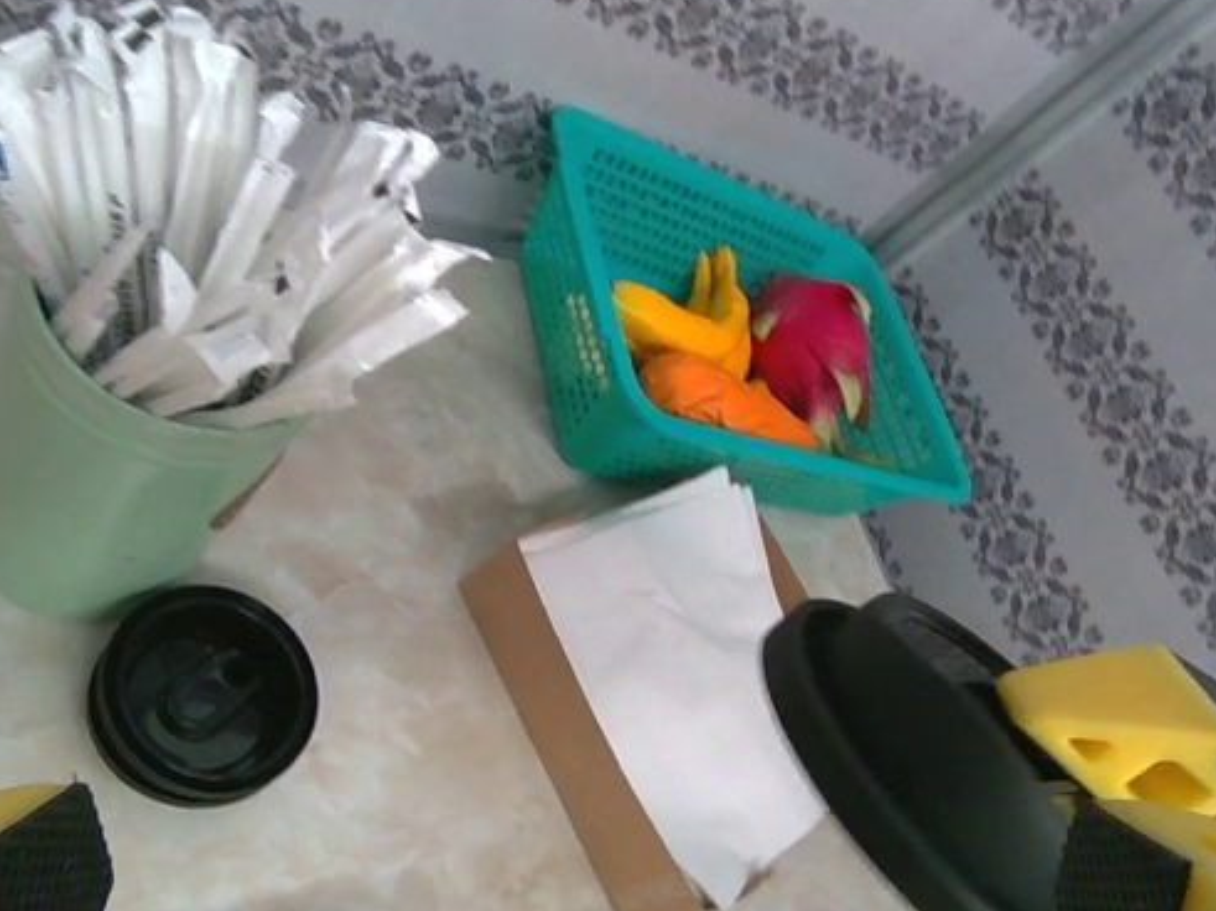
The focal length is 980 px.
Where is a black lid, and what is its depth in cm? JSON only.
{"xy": [204, 682], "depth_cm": 41.1}
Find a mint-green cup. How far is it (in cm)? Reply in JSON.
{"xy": [87, 501], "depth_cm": 33.9}
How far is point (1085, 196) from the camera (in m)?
0.778
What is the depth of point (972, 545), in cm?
83.9
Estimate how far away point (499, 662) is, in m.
0.526
